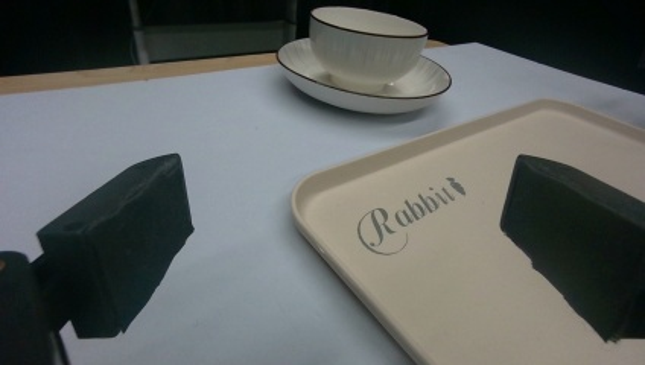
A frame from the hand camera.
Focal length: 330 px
Can you measure the point at x=257, y=213 to the point at x=169, y=285? I need it in inches. Return JSON.

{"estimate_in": 2.4}

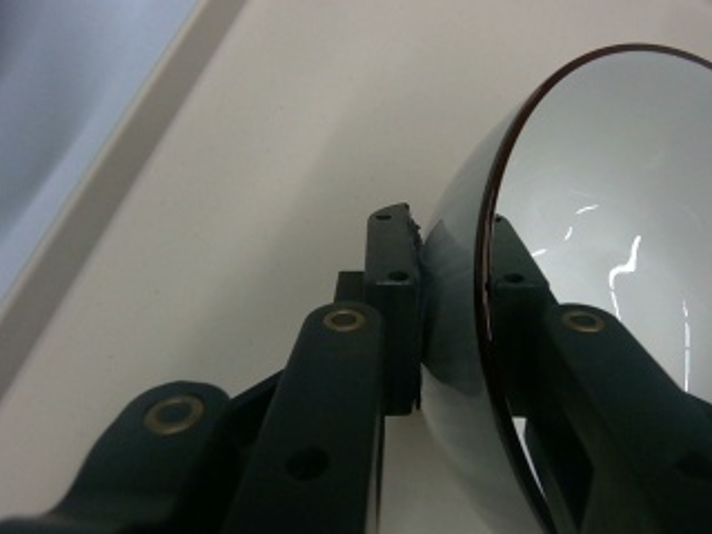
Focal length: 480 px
Can you measure the point at x=699, y=101 to the point at x=279, y=254? I need it in inches. Return JSON.

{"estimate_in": 5.0}

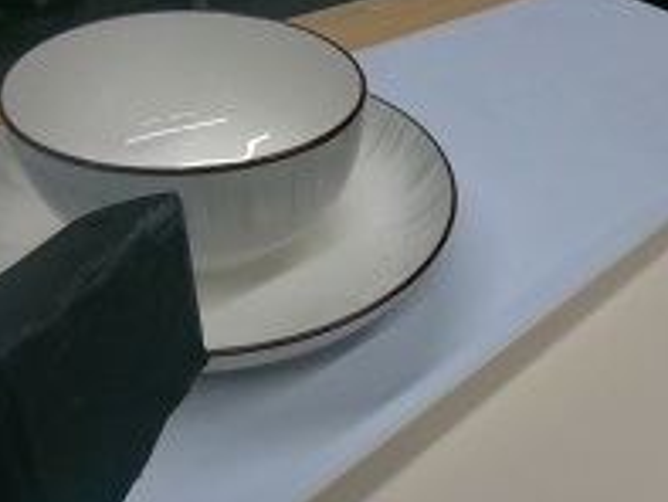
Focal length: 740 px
Can you measure the point at x=629, y=273 to the point at x=629, y=76? I need it in inches. Return JSON.

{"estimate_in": 8.0}

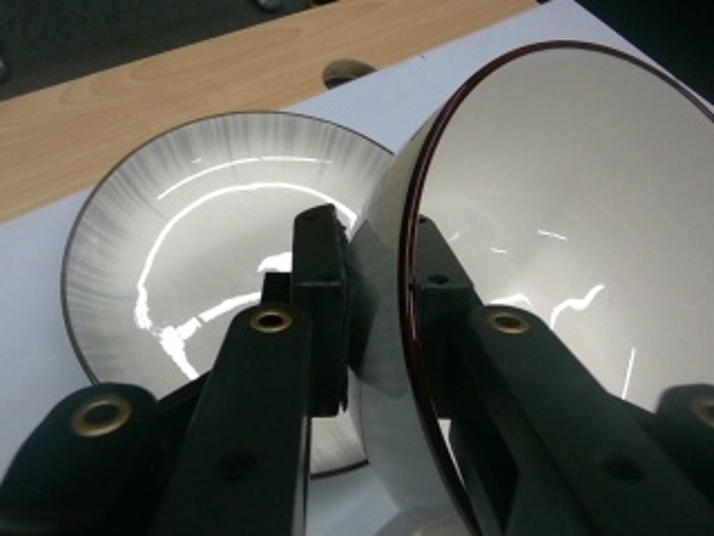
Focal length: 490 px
Can you measure the point at x=654, y=465 to the point at x=304, y=106? I need it in inches. Return JSON.

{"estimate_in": 11.5}

